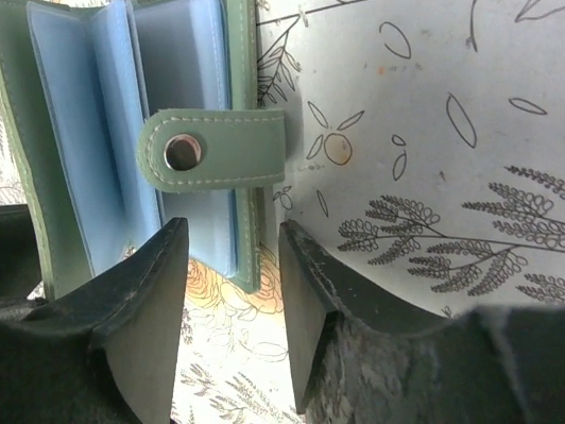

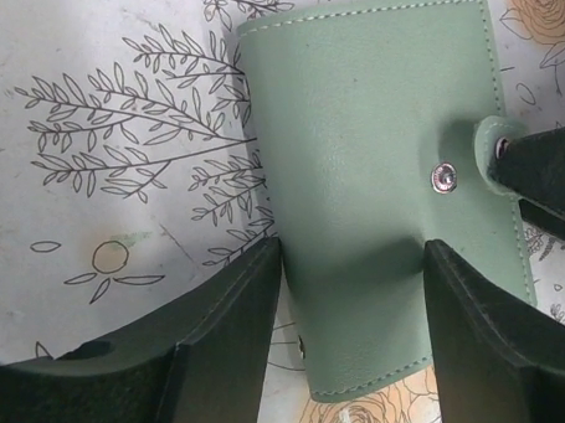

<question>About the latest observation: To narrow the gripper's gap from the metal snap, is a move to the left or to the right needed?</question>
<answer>right</answer>
